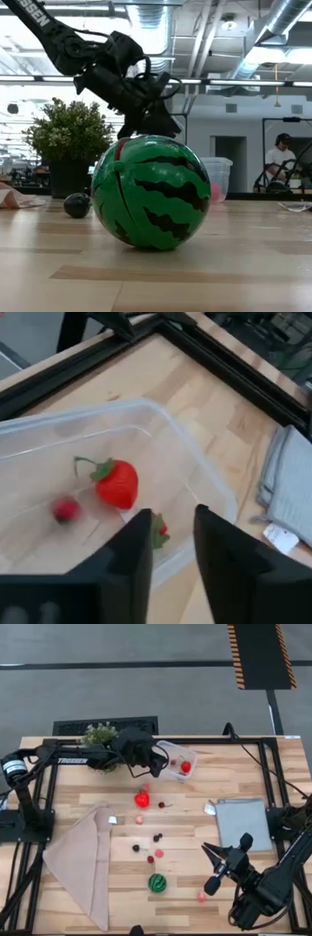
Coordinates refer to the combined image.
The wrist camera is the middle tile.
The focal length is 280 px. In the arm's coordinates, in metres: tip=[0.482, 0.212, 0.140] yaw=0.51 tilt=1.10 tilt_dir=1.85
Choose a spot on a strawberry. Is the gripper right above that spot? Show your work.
Strawberry: pixel (117, 484)
Where the gripper would land: (87, 605)
Gap right in the image ≈ 0.005 m
Gap up in the image ≈ 0.089 m
Image right, in the arm's axes = (cos(yaw), sin(yaw)) = (cos(0.51), sin(0.51)) = (0.873, 0.488)
Image up, in the arm's axes = (-sin(yaw), cos(yaw)) = (-0.488, 0.873)
Move = gap right · image right + gap up · image up = 0.005 · (0.873, 0.488) + 0.089 · (-0.488, 0.873) = (-0.039, 0.080) m
New position = tip + move = (0.482, 0.212) + (-0.039, 0.080) = (0.443, 0.292) m
Distance to move = √((-0.039)² + 0.080²) = 0.089 m
Lined up (within 0.02 m)? 0.089 ≥ 0.02, so no
